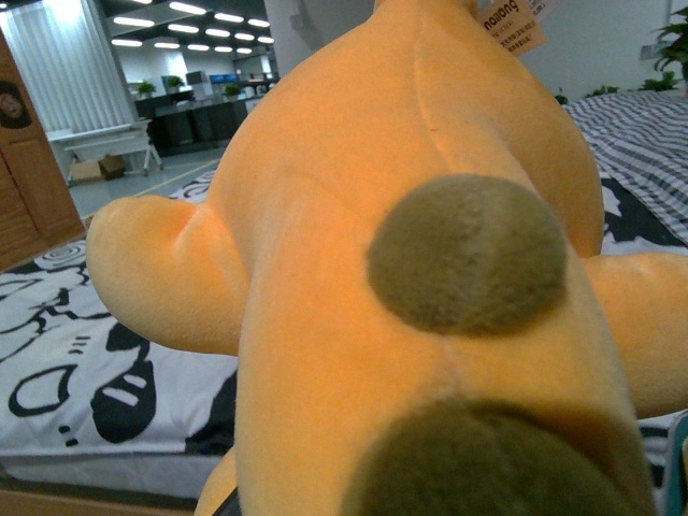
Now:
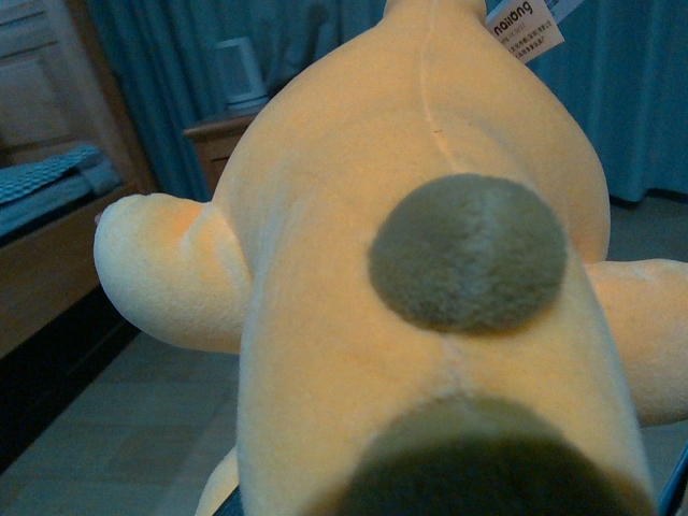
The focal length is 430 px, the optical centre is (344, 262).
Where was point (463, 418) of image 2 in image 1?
moved
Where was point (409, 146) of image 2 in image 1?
moved
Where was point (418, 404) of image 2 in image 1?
moved
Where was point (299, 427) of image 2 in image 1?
moved
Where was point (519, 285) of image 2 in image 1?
on the gripper
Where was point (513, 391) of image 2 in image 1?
moved
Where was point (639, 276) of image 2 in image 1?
moved
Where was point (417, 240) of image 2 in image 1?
moved
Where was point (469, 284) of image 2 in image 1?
moved
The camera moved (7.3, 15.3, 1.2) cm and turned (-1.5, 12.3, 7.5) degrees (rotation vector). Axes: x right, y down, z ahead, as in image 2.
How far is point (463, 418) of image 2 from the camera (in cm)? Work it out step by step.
In image 1: it moved, so can't triangulate
Depth by eye ≈ 6.5 cm
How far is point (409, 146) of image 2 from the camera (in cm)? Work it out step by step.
In image 1: it moved, so can't triangulate
Depth by eye ≈ 7.7 cm
